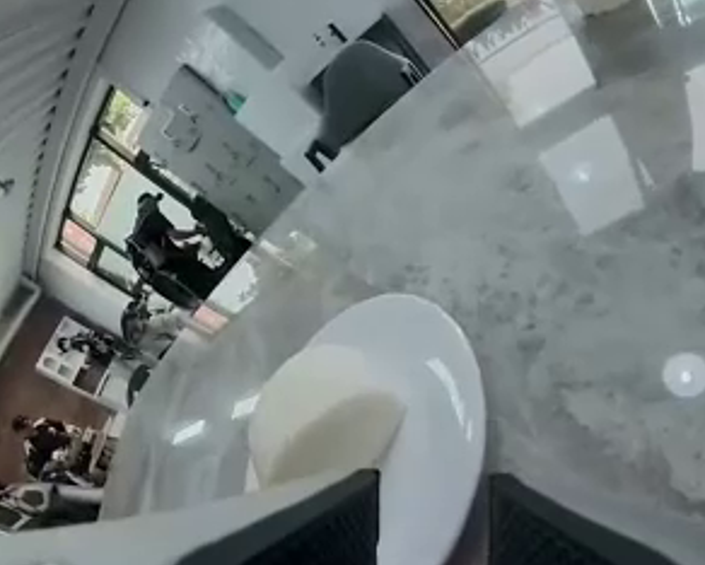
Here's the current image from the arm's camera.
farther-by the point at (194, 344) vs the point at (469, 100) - 9.4 inches
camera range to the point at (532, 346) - 4.7 inches
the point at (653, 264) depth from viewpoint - 3.9 inches
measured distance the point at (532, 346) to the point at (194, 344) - 20.2 inches
